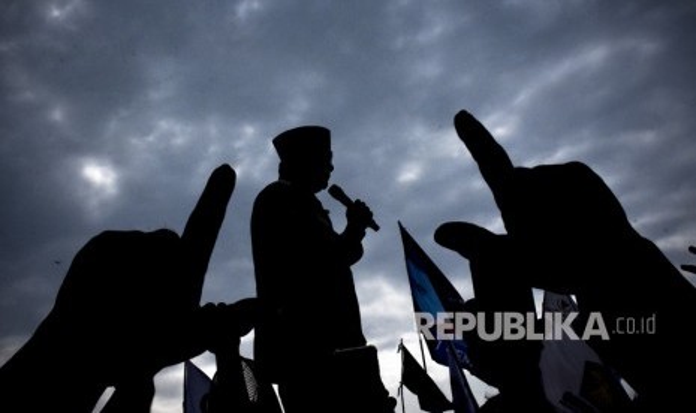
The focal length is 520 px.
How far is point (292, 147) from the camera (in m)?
2.118
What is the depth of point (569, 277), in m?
0.829
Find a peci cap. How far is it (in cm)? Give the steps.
Position in the image: (303, 142)
Opposite edges: (274, 145), (330, 138)
Size in pixels = √((330 - 274)² + (145 - 138)²) = 56 px
True size ≈ 22.6 cm
Depth = focal length × true size / size in pixels = 520 × 22.6 / 56 = 209.9 cm
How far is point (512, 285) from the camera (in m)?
0.854
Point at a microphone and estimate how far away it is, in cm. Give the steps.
Position in the image: (348, 202)
Opposite edges: (330, 187), (377, 229)
Size in pixels = √((377 - 330)² + (229 - 187)²) = 63 px
True size ≈ 25.5 cm
Depth = focal length × true size / size in pixels = 520 × 25.5 / 63 = 210.5 cm
